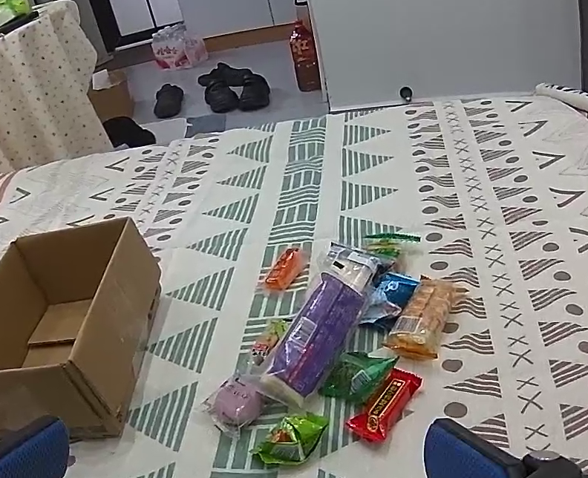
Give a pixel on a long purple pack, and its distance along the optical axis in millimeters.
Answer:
[315,333], 432 millimeters

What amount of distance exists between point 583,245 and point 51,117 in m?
1.041

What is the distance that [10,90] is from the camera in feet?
3.427

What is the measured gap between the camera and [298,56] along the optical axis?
2.110m

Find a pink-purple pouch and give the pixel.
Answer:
[239,401]

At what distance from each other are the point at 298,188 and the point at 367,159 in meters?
0.107

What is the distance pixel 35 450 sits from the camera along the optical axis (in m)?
0.101

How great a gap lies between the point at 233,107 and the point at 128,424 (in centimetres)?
187.1

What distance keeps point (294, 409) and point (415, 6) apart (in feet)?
5.122

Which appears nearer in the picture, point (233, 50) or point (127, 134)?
point (127, 134)

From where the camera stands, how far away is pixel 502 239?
1.832ft

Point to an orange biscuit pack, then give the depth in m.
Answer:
[425, 316], 0.452 m

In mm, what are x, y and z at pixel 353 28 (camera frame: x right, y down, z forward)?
(206, -696, 1739)

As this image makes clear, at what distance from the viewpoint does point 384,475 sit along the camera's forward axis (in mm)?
370

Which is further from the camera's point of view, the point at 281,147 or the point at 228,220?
the point at 281,147

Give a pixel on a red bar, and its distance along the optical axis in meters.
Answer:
[384,405], 0.400 meters

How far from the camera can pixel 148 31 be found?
11.242 feet

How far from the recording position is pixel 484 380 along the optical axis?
0.416m

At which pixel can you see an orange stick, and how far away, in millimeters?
[283, 268], 559 millimeters

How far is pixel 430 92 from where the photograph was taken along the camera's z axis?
5.962 feet

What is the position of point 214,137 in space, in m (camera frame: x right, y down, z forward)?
(-0.130, -0.169, 0.905)

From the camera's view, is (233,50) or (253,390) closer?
(253,390)
